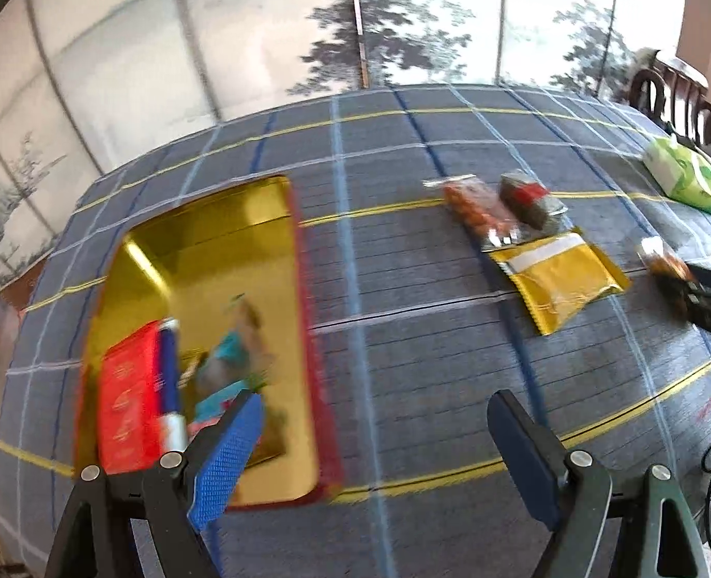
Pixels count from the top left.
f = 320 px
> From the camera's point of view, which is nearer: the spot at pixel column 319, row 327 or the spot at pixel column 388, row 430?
spot at pixel column 388, row 430
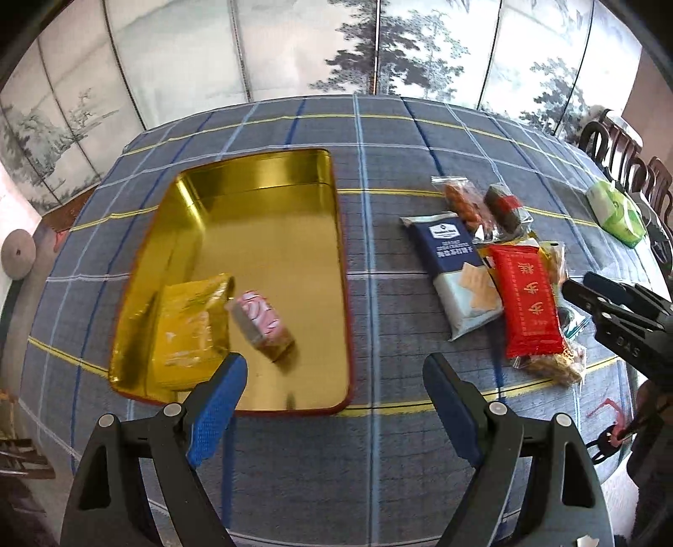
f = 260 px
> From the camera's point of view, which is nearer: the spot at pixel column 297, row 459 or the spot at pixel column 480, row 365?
spot at pixel column 297, row 459
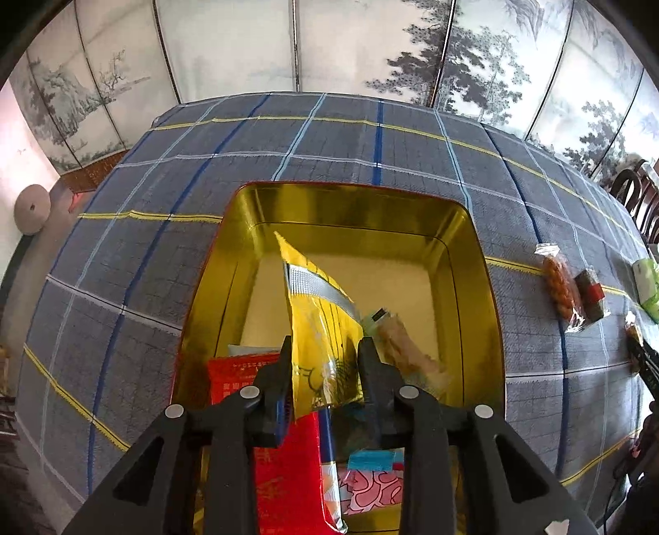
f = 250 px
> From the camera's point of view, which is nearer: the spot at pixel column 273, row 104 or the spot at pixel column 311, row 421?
spot at pixel column 311, row 421
